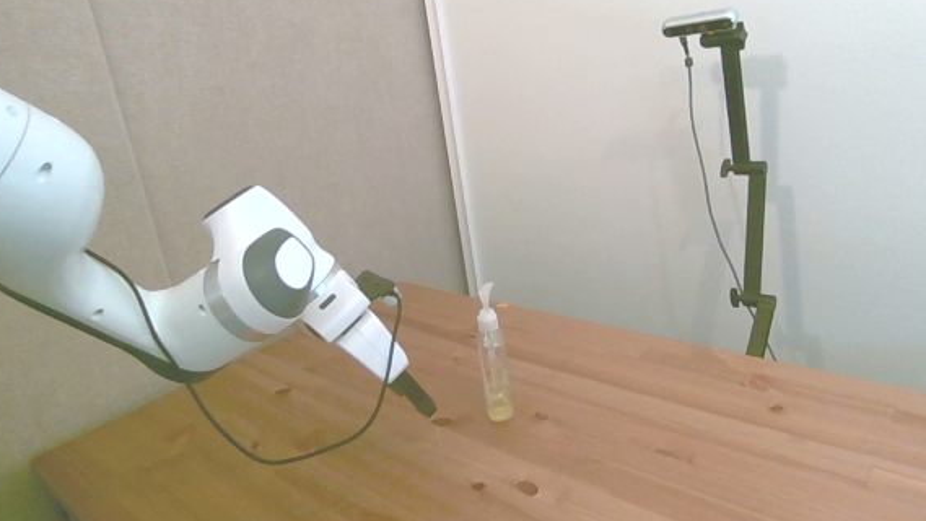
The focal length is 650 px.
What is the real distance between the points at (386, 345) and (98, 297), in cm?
27.8
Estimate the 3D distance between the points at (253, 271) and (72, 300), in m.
0.145
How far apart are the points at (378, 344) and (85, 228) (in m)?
0.311
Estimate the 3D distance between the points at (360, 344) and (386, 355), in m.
0.032
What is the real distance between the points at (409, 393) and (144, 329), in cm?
29.9
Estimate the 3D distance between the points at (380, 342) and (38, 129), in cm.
37.5
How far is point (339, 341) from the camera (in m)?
0.700
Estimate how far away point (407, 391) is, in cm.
77.2
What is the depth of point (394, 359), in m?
0.713
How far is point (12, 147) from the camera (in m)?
0.435
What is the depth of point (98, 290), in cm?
57.9
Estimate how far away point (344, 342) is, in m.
0.697
